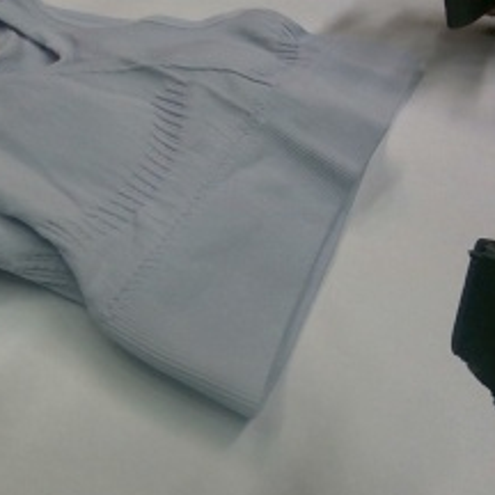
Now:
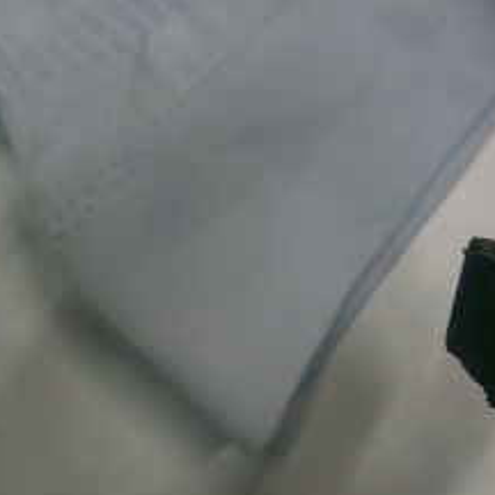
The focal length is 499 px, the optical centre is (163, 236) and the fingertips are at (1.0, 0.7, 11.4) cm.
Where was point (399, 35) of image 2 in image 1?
[270, 194]
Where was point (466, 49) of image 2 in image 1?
[308, 196]
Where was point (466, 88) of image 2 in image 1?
[316, 215]
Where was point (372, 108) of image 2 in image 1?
[267, 231]
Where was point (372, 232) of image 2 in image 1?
[288, 295]
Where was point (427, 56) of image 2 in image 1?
[288, 202]
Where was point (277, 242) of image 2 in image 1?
[235, 307]
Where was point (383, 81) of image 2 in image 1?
[269, 217]
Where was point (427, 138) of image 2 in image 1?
[303, 242]
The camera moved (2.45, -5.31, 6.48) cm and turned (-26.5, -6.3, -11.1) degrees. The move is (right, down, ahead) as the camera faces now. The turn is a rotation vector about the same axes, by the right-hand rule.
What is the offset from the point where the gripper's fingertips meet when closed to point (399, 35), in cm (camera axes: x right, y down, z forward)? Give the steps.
Same point in image 1: (270, 194)
Lens distortion: small
Corrected for the turn = (270, 194) rotated by (26.5, 6.3, 11.1) degrees = (384, -38)
Disparity in y = -38 - 35 = -73 px
Pixels from centre = -38 - 236 = -274 px
Depth = (focal length * move down - pixels from centre * move ahead) / disparity = (499 * (-5.31) - (-274) * 6.48) / (-73) = (-2649.69 - (-1775.52)) / (-73) = -874.17 / (-73) = 12.0 cm
Right of the camera = (x - centre x) * depth / focal length = (399 - 163) * 12.0 / 499 = 5.7 cm
Down from the camera = (y - centre y) * depth / focal length = (35 - 236) * 12.0 / 499 = -4.8 cm
From the fingertips = (right, down, depth) - fingertips = (5.7, -4.8, 12.0) - (1.0, 0.7, 11.4) = (4.7, -5.5, 0.6) cm
If I closed now, would that point be between the fingertips? no
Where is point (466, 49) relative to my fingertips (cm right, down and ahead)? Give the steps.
Same point in image 1: (308, 196)
Lens distortion: small
Corrected for the turn = (308, 196) rotated by (26.5, 6.3, 11.1) degrees = (429, -28)
Disparity in y = -28 - 49 = -77 px
Pixels from centre = -28 - 236 = -264 px
Depth = (focal length * move down - pixels from centre * move ahead) / disparity = (499 * (-5.31) - (-264) * 6.48) / (-77) = (-2649.69 - (-1710.72)) / (-77) = -938.97 / (-77) = 12.2 cm
Right of the camera = (x - centre x) * depth / focal length = (466 - 163) * 12.2 / 499 = 7.4 cm
Down from the camera = (y - centre y) * depth / focal length = (49 - 236) * 12.2 / 499 = -4.6 cm
From the fingertips = (right, down, depth) - fingertips = (7.4, -4.6, 12.2) - (1.0, 0.7, 11.4) = (6.4, -5.3, 0.8) cm
If I closed now, would that point be between the fingertips? no
